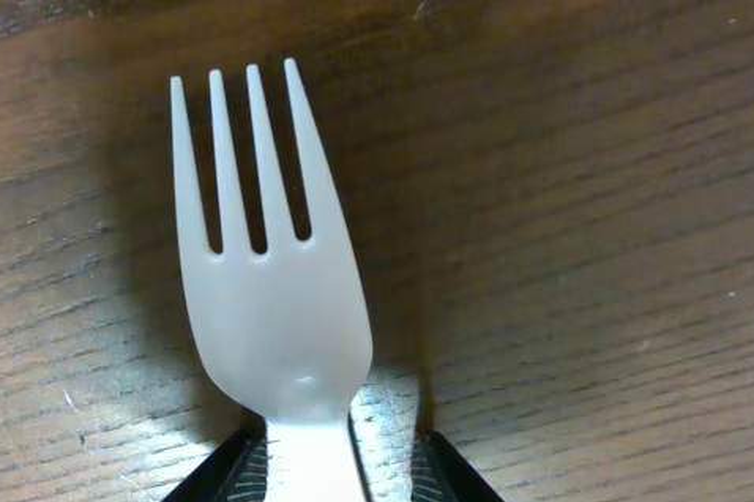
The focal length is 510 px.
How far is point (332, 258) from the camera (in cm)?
7.7
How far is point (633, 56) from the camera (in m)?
0.07
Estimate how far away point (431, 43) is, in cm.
6.8
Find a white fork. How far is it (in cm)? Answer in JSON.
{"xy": [275, 302], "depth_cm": 7.7}
